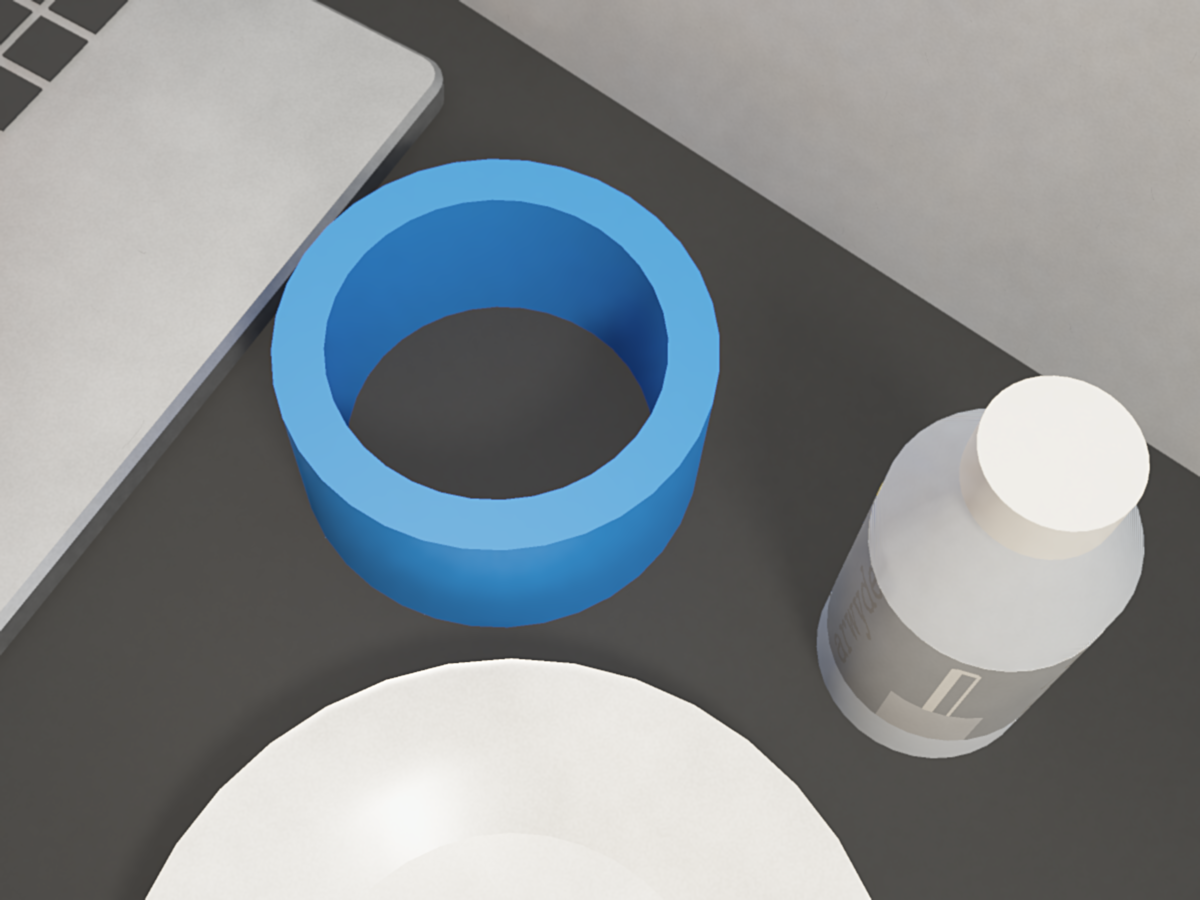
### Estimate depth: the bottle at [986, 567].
around 287 mm

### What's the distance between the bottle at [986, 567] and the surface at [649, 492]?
around 78 mm

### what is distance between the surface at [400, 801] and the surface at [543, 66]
around 211 mm

